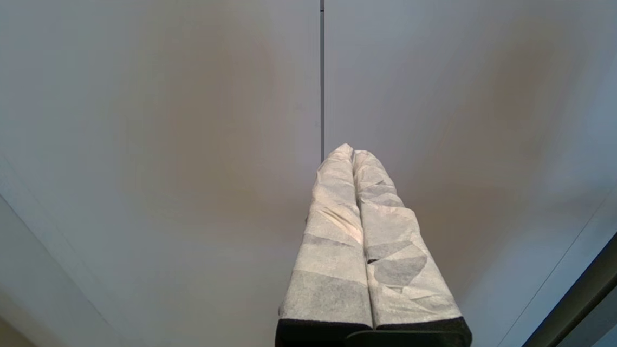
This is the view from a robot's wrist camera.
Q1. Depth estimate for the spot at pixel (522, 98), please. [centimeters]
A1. That's 40.7 cm.

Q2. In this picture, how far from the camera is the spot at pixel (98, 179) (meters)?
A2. Depth: 0.484 m.

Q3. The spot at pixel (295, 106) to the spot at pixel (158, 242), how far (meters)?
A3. approx 0.323 m

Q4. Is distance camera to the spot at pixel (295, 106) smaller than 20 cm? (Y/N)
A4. N

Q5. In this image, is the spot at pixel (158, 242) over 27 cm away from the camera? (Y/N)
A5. Y

